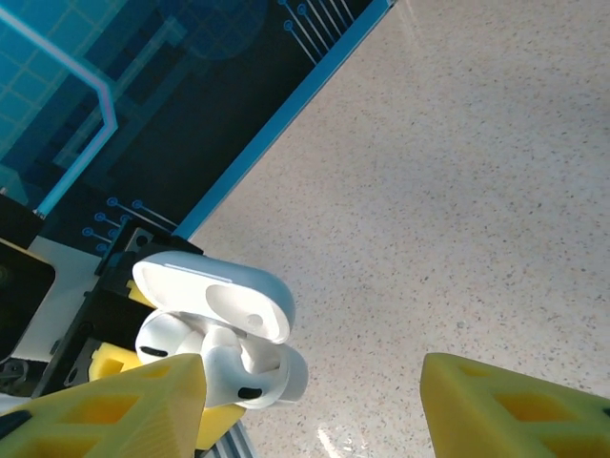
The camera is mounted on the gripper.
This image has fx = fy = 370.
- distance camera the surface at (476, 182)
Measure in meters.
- about 0.445 m
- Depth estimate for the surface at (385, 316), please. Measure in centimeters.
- about 43.8 cm
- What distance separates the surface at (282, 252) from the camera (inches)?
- about 22.3 in
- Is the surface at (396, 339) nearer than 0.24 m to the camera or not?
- no
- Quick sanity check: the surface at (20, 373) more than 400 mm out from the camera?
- no
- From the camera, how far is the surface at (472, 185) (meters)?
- about 0.446 m
